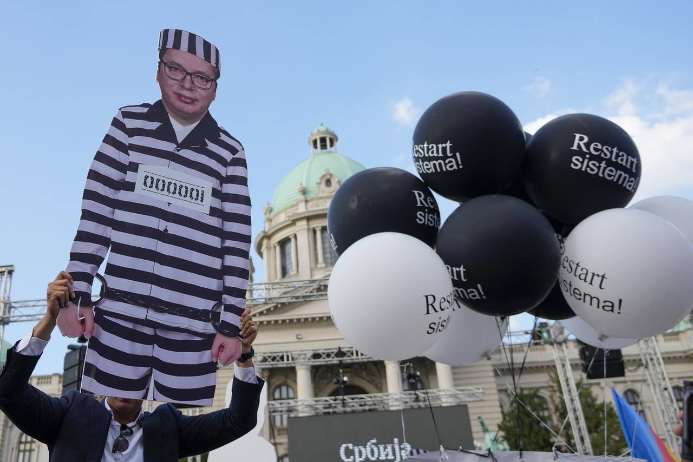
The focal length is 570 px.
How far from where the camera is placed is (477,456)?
5.42 meters

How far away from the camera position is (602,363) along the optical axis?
1465cm

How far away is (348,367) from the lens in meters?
33.2

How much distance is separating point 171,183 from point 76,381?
289 inches

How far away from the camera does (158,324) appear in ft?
12.1

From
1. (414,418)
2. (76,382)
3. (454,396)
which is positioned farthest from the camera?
(454,396)

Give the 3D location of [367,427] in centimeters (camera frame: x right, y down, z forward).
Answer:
(65, 610, 1767)

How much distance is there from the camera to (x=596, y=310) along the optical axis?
4.89m

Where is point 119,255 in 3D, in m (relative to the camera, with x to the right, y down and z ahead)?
(-1.48, 0.16, 3.71)

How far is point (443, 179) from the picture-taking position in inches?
213

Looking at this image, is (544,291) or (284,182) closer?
(544,291)

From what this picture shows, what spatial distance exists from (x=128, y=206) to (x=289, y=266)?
4059 centimetres

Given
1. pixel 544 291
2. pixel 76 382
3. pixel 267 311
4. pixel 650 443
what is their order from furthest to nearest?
pixel 267 311 → pixel 76 382 → pixel 650 443 → pixel 544 291

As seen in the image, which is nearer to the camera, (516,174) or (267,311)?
(516,174)

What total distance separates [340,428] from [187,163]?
48.7 feet

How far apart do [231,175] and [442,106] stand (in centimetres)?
221

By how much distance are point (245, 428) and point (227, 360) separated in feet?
2.34

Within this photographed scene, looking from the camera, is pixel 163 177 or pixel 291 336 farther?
pixel 291 336

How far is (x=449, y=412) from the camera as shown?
1770cm

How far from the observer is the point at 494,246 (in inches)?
186

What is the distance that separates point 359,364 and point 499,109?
2922 centimetres

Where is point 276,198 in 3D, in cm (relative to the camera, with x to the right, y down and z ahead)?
(-593, -275, 4862)

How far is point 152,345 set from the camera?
3.67m
